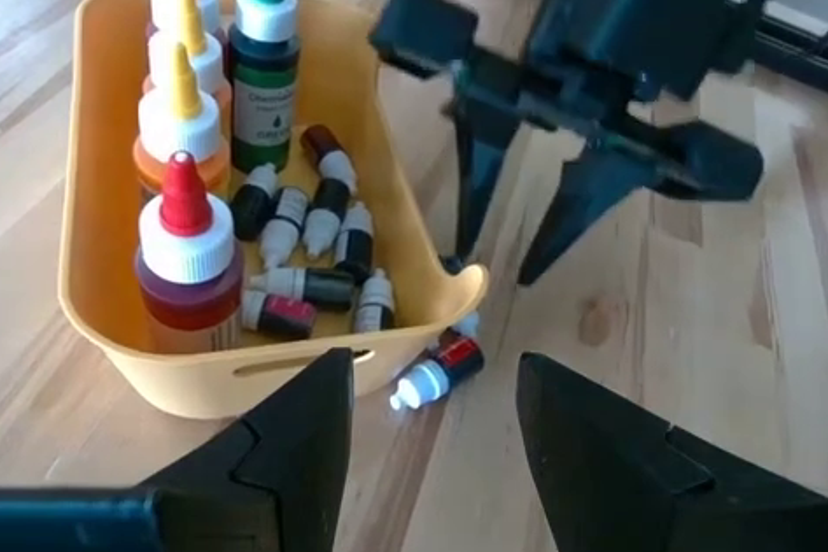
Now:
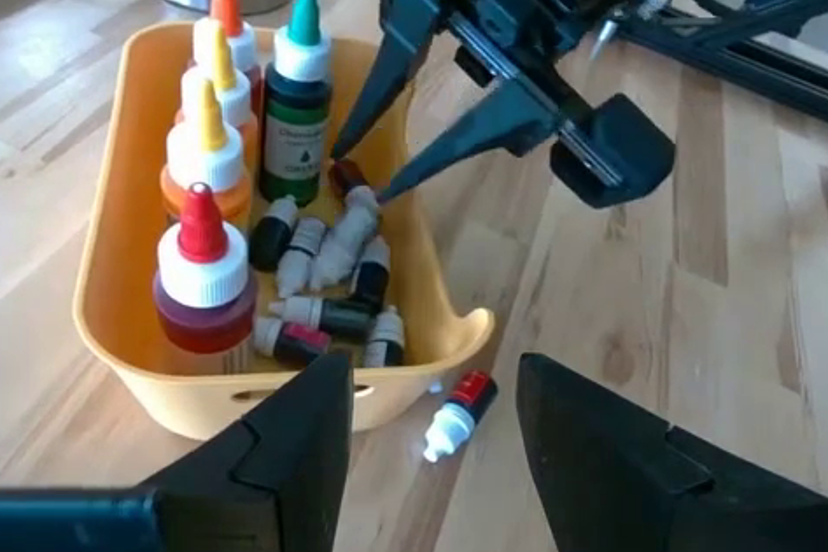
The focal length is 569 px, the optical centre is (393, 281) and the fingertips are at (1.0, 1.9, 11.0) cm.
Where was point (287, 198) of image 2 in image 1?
[267, 166]
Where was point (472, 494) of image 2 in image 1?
[452, 455]
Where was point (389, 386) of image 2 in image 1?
[385, 350]
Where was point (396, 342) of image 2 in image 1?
[386, 305]
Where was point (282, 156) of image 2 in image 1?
[253, 122]
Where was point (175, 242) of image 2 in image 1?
[157, 216]
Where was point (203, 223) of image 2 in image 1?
[186, 195]
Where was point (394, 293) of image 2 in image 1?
[380, 258]
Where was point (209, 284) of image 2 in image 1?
[194, 259]
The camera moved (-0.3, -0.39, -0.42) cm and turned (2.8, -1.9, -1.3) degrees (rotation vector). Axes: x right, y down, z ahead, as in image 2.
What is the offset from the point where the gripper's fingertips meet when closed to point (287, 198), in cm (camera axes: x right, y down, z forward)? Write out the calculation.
Same point in image 1: (267, 166)
Lens distortion: small
With the camera's turn undone = (267, 166) rotated by (-2.8, 1.9, 1.3) degrees = (290, 193)
Shift in y = 193 - 198 = -5 px, too small to triangulate
Depth ≈ 30.6 cm
Right of the camera = (x - centre x) * depth / focal length = (287 - 393) * 30.6 / 569 = -5.7 cm
Down from the camera = (y - centre y) * depth / focal length = (198 - 281) * 30.6 / 569 = -4.5 cm
Offset = (right, down, depth) - fingertips = (-5.7, -4.5, 30.6) - (1.0, 1.9, 11.0) = (-6.7, -6.4, 19.6) cm
Between the fingers? no
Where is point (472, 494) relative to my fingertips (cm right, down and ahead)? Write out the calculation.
Same point in image 1: (452, 455)
Lens distortion: small
With the camera's turn undone = (452, 455) rotated by (-2.8, 1.9, 1.3) degrees = (468, 488)
Shift in y = 488 - 494 = -6 px, too small to triangulate
Depth ≈ 25.1 cm
Right of the camera = (x - centre x) * depth / focal length = (472 - 393) * 25.1 / 569 = 3.5 cm
Down from the camera = (y - centre y) * depth / focal length = (494 - 281) * 25.1 / 569 = 9.4 cm
Offset = (right, down, depth) - fingertips = (3.5, 9.4, 25.1) - (1.0, 1.9, 11.0) = (2.5, 7.5, 14.1) cm
Between the fingers? no
